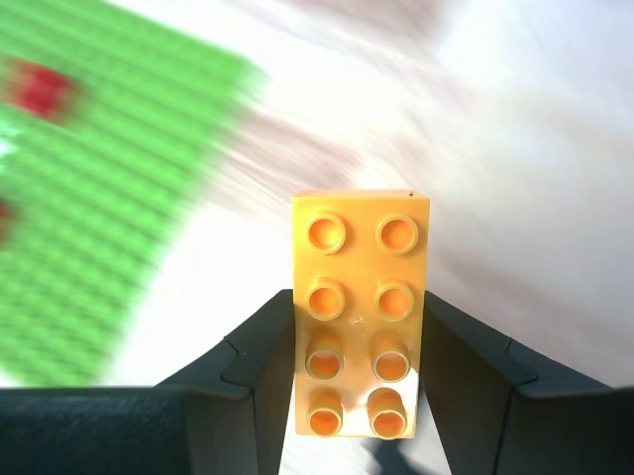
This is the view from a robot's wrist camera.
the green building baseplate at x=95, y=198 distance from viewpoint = 26.1 centimetres
